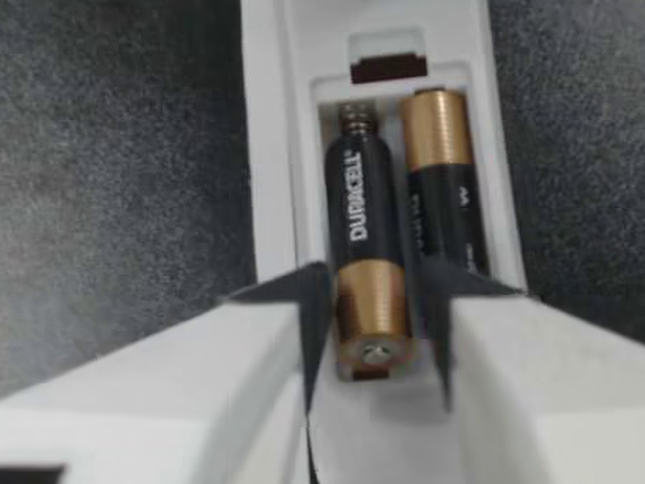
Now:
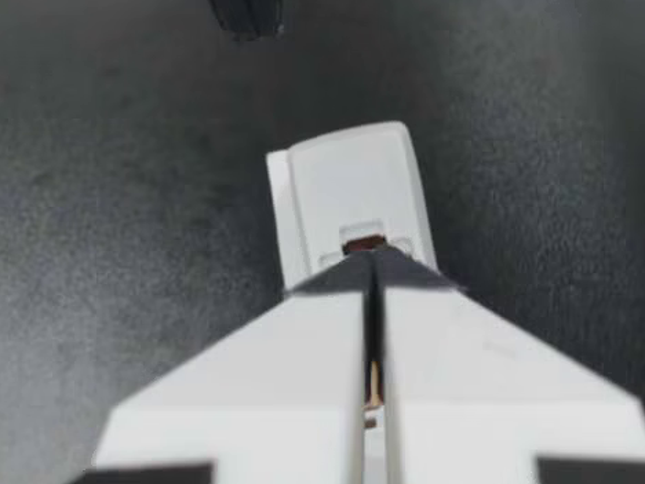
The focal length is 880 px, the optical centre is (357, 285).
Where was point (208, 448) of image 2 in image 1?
on the gripper
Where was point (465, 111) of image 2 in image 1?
out of view
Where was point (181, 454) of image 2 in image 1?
on the gripper
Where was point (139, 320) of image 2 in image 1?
[8, 152]
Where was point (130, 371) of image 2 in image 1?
out of view
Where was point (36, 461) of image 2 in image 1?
out of view
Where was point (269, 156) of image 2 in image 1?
out of view
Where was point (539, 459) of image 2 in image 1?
on the gripper
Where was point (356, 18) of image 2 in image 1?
out of view
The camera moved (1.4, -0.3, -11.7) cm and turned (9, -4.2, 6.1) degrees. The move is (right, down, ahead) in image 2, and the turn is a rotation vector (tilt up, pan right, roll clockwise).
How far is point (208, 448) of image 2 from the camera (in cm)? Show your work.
Match in image 1: it moves with the camera, so can't triangulate
Depth: about 6.5 cm
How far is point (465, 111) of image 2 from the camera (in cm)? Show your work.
Match in image 1: out of view, so can't triangulate
Depth: about 34.5 cm
